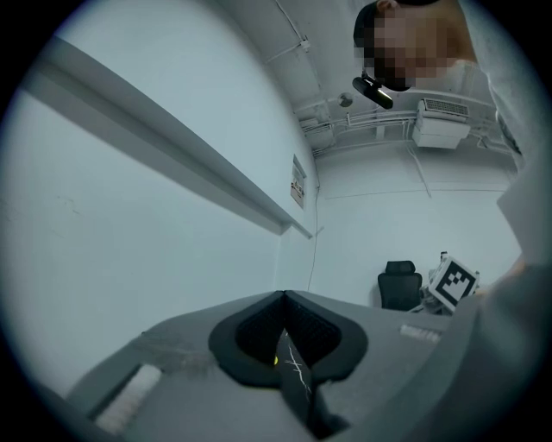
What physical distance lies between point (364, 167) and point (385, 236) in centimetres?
113.3

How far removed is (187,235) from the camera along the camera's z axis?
1.717ft

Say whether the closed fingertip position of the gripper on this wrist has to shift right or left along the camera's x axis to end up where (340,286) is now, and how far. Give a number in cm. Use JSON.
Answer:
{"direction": "right", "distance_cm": 76.3}

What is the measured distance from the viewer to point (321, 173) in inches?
83.58

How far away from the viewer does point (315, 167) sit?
7.104 feet

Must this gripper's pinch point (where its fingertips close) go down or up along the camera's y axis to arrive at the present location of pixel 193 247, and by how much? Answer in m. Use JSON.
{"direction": "down", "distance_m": 0.054}

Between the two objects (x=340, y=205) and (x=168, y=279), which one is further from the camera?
(x=340, y=205)

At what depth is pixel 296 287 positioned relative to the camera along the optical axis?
4.349ft

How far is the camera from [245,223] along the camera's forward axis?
87.8cm

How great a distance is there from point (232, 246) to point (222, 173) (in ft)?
1.41

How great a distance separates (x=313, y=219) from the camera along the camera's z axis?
1.82 metres

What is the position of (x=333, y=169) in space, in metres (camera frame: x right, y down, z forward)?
(0.926, -0.947, 2.036)

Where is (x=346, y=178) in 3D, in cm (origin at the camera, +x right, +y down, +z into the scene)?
(107.5, -74.7, 188.6)

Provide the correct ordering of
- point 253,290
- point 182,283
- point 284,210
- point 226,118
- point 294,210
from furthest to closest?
1. point 294,210
2. point 284,210
3. point 253,290
4. point 226,118
5. point 182,283

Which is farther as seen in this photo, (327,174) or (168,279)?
(327,174)

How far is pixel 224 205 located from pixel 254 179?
9.03 inches

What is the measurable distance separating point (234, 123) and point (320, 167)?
6.344ft

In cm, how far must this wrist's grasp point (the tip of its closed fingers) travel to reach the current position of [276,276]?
115.0

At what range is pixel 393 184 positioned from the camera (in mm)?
1495

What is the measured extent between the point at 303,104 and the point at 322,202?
1.45 m

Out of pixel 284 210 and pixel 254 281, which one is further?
pixel 284 210

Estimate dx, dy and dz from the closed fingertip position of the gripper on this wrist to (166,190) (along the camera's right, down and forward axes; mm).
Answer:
(-487, -199, 326)

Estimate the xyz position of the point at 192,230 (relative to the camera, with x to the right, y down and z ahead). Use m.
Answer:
(-0.410, 0.026, 0.547)

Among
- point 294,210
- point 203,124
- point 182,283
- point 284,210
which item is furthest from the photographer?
point 294,210

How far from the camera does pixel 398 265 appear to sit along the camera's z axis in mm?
1113

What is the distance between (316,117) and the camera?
1.54 m

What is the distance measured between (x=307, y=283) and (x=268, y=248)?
93.7 centimetres
